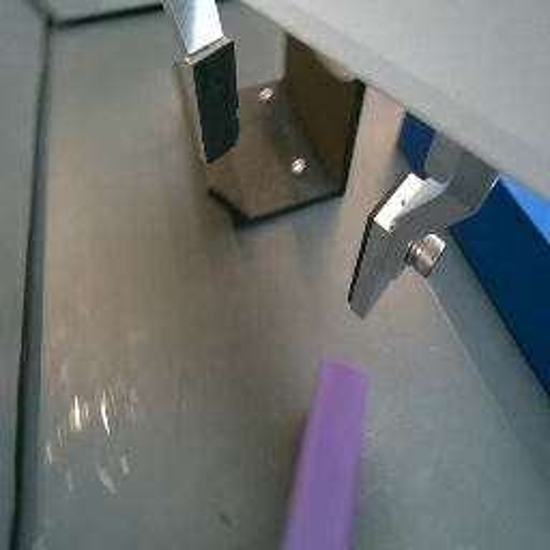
How far away does the surface at (x=490, y=499) sit from the point where this was shot? -> 16.6 centimeters
depth of the surface at (x=282, y=222) -> 24.5 centimeters
Tell me the distance from the viewpoint to the surface at (x=162, y=213). -> 24.8 centimeters
Quick one: depth of the surface at (x=65, y=211)? -> 24.7 centimeters
What's the range from the camera to the surface at (x=527, y=142)? -> 5.5 centimeters
Tell me the distance from the viewpoint to the surface at (x=82, y=89). -> 31.6 centimeters
